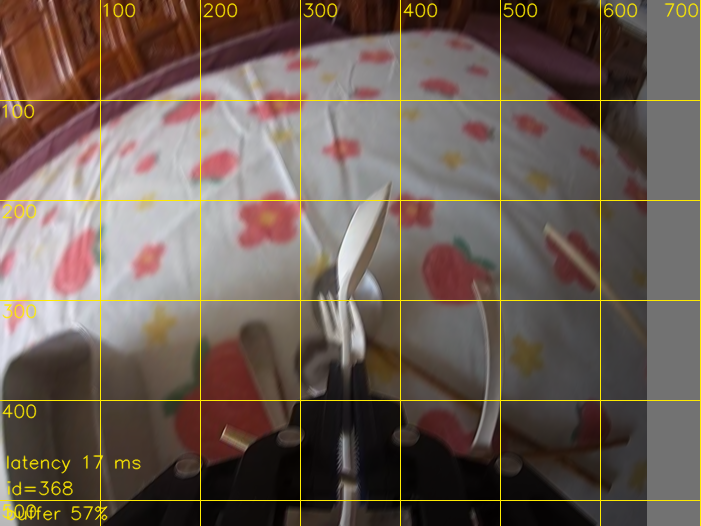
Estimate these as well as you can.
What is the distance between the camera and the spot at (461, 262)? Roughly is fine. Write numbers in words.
Eight inches.

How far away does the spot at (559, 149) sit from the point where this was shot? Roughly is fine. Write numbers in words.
Eleven inches.

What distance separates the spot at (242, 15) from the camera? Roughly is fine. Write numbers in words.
Thirty-three inches.

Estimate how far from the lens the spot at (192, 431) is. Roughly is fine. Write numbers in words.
Seven inches.

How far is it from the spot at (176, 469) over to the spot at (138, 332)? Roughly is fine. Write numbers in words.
Seven inches.

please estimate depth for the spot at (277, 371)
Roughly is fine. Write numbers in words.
Seven inches.

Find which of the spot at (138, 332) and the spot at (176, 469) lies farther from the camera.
The spot at (138, 332).

